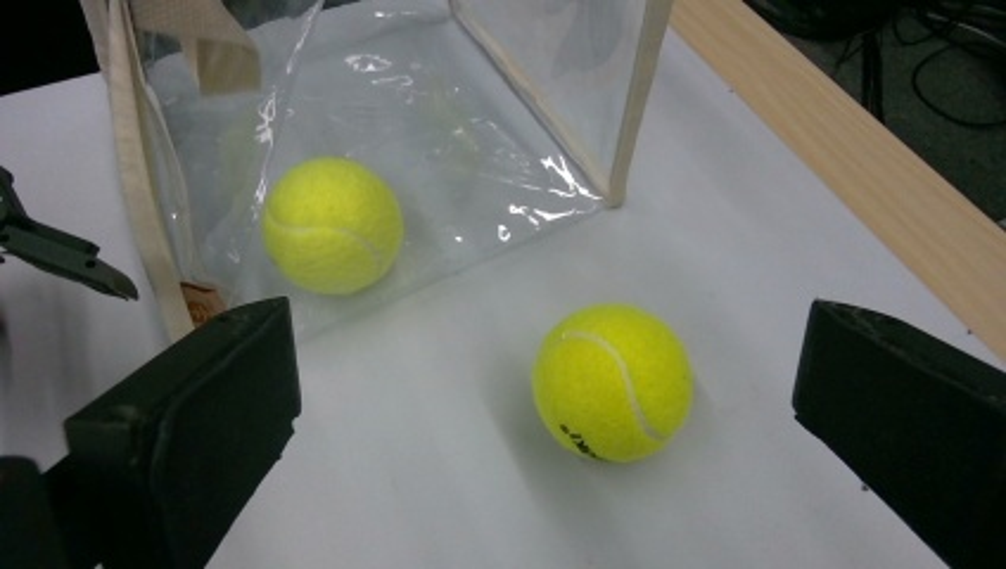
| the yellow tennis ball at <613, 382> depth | 19 centimeters |
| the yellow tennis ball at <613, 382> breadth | 6 centimeters |
